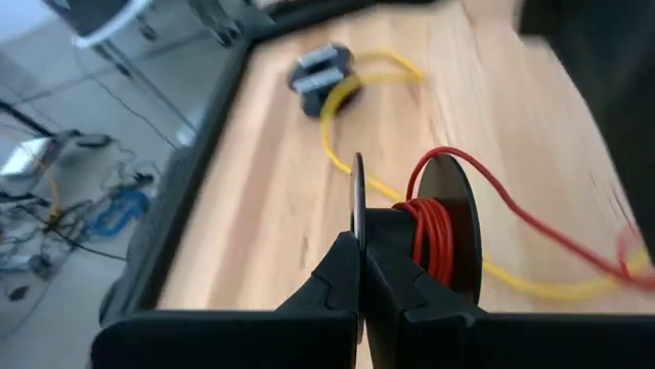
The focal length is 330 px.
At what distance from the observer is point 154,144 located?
193.4 centimetres

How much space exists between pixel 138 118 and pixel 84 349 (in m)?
1.485

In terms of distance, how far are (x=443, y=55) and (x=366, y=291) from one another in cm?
28.6

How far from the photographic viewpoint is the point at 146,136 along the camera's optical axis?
2.032m

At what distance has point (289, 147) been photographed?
1.049 feet

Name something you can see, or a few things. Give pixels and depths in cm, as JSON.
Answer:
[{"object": "reel", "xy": [467, 236], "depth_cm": 11.1}]

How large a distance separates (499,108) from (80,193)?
2.358 meters

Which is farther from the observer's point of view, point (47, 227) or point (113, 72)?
point (113, 72)

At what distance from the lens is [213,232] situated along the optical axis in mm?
294

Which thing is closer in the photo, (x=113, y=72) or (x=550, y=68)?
(x=550, y=68)

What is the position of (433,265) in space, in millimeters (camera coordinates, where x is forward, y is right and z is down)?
(111, 35, 26)

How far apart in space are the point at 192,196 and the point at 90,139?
2.421 metres

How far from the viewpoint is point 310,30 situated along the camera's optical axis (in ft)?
1.418

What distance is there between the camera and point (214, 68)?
220.3cm

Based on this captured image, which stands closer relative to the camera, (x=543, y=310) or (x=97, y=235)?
(x=543, y=310)

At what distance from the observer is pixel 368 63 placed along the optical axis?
34.5 centimetres

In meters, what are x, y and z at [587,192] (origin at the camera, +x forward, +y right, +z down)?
(0.194, 0.152, 0.003)

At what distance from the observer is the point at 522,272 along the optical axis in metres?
0.184
